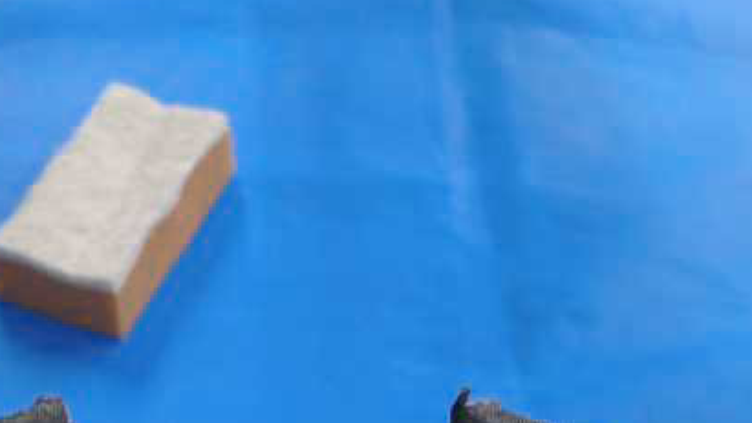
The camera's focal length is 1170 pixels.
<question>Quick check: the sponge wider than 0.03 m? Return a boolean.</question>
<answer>true</answer>
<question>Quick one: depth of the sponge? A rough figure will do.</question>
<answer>0.44 m</answer>
